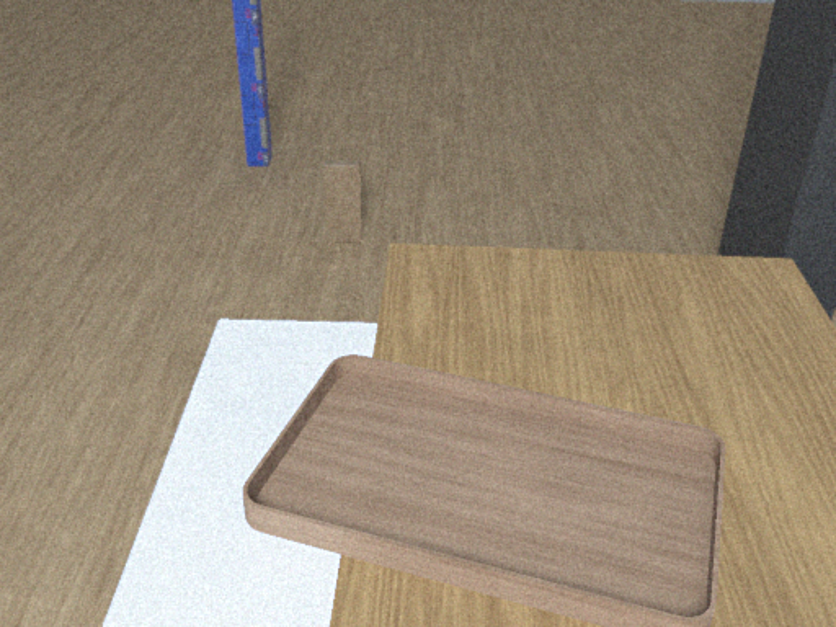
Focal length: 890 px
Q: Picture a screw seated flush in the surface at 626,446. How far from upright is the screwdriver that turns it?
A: roughly 0 deg
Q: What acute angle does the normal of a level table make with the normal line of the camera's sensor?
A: roughly 58 deg
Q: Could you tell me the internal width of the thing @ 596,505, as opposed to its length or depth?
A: roughly 13 cm
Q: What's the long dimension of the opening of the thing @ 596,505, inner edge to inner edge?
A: roughly 23 cm
